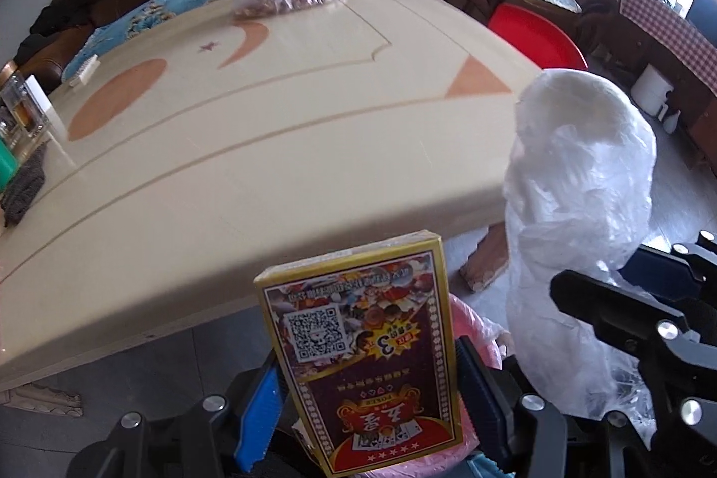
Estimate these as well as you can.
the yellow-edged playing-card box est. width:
5.7 centimetres.
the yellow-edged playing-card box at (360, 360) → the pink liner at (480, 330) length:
31.7 centimetres.
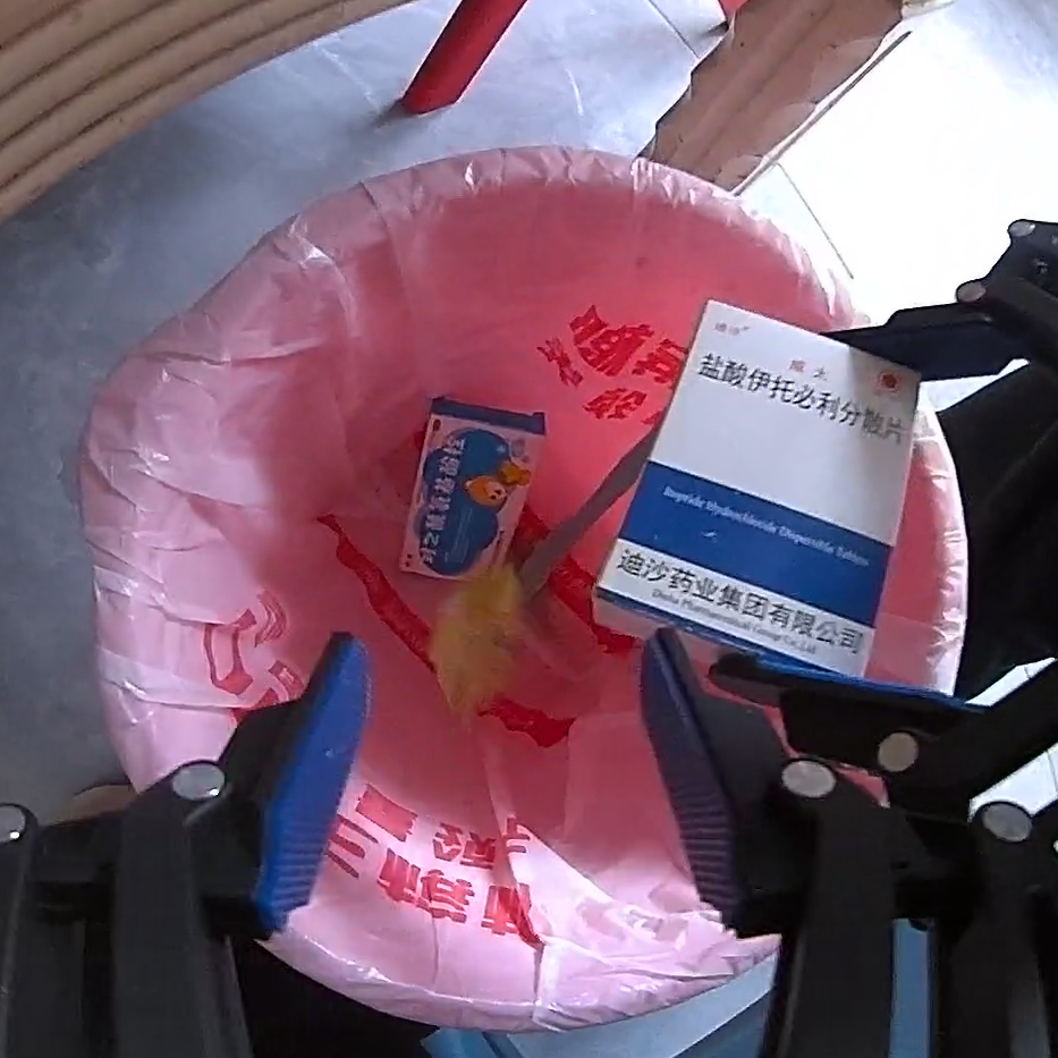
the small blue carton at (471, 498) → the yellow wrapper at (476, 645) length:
9.4 centimetres.
